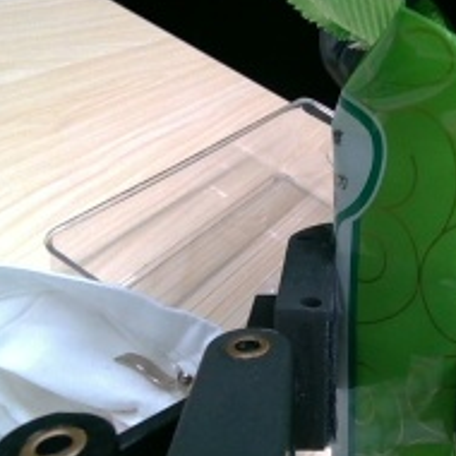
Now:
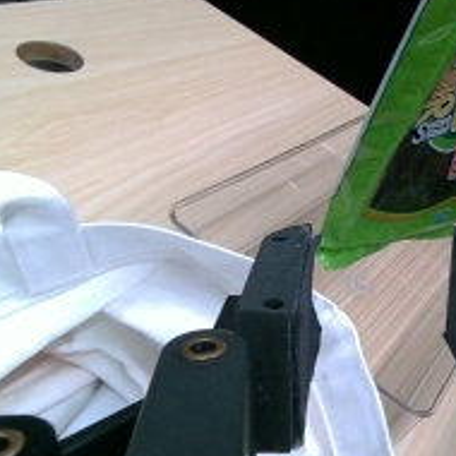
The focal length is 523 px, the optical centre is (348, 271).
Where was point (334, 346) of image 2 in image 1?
hidden
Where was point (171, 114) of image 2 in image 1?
[72, 124]
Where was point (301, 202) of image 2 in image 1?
[217, 208]
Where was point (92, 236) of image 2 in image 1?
out of view
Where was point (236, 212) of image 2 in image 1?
[145, 225]
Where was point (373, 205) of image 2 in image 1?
moved
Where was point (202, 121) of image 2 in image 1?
[107, 129]
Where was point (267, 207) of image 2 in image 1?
[180, 217]
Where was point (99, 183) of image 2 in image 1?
out of view
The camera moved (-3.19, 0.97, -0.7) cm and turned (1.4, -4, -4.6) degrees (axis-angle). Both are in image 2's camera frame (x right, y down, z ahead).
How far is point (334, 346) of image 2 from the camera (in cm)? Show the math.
In image 1: hidden, so can't triangulate
Estimated depth ≈ 20.9 cm
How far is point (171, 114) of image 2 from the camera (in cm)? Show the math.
In image 1: (72, 124)
Lens distortion: small
Without the rotation = (72, 124) rotated by (-1.4, 4, 4.6) degrees = (130, 123)
Shift in x = 130 - 171 = -41 px
Pixels from centre = 130 - 348 = -218 px
Depth = (focal length · move right - pixels from centre · move ahead) / shift = (523 · (-3.19) - (-218) · (-0.7)) / (-41) = (-1668.37 - 152.6) / (-41) = -1820.97 / (-41) = 44.4 cm
